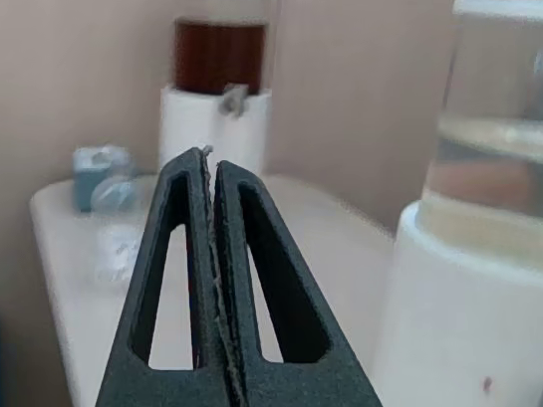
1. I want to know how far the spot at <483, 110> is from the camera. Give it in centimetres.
55.9 centimetres.
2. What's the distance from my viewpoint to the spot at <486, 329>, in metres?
0.568 metres.
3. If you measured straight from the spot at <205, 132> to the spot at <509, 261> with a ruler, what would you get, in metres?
0.758 metres.
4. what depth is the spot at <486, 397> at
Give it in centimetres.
58.3 centimetres.
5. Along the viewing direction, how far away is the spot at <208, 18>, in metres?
1.221 metres.
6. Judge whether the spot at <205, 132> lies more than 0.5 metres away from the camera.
Yes.
